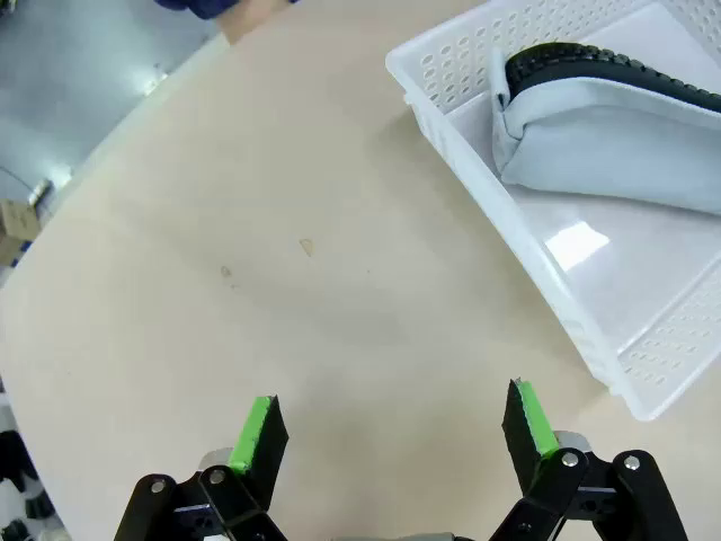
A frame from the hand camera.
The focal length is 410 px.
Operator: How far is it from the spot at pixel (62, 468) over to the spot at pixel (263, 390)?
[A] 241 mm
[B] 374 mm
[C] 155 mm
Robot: [A] 241 mm
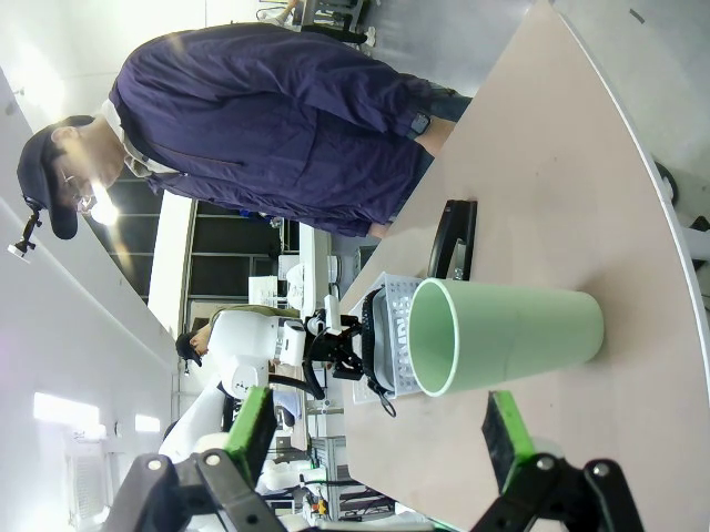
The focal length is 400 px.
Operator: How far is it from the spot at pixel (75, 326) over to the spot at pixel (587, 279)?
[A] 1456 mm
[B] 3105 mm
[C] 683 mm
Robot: [B] 3105 mm
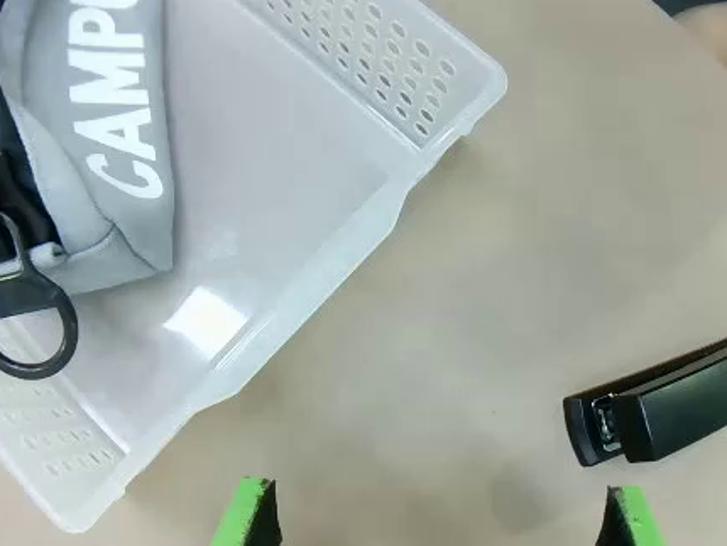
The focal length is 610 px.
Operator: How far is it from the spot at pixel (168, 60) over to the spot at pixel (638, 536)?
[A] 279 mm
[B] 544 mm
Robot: [A] 279 mm
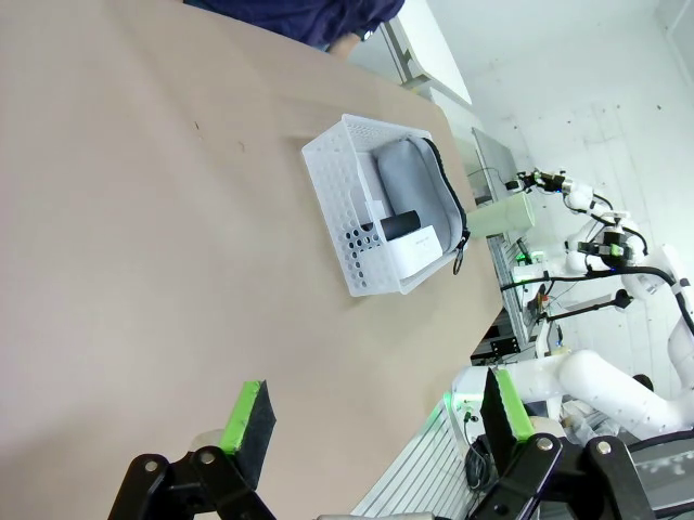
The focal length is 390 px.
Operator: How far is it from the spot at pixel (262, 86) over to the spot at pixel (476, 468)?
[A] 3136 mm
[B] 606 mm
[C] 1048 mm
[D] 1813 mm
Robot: [C] 1048 mm
